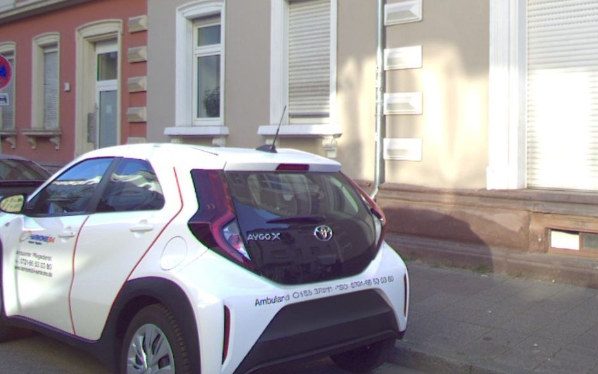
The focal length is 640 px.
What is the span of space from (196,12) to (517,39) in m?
6.02

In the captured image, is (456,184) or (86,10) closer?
(456,184)

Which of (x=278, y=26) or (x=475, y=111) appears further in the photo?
(x=278, y=26)

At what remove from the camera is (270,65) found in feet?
30.8

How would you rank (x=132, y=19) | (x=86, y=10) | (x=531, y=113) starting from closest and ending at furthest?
1. (x=531, y=113)
2. (x=132, y=19)
3. (x=86, y=10)

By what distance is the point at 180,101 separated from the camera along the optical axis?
1111cm

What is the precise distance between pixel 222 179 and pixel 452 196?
3.95 meters

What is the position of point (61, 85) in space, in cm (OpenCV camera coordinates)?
(-491, -210, 1410)

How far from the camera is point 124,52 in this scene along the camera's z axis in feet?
40.3

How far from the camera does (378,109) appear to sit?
799 centimetres

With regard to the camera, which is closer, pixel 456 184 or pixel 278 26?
pixel 456 184

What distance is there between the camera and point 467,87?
684 centimetres

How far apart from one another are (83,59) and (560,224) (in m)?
10.5

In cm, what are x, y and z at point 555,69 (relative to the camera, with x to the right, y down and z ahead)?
(267, -118, 639)

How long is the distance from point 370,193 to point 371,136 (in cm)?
398

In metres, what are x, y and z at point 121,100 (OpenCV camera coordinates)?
(-3.26, -1.58, 12.44)

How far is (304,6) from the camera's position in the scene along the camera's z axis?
30.2 ft

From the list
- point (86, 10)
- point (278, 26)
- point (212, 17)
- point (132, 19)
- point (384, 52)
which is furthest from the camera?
point (86, 10)

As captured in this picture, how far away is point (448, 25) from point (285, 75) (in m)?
3.03

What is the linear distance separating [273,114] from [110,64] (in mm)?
5947

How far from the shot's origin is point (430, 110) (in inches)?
286

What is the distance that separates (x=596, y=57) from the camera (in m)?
6.08

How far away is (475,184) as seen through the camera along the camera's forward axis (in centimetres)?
685
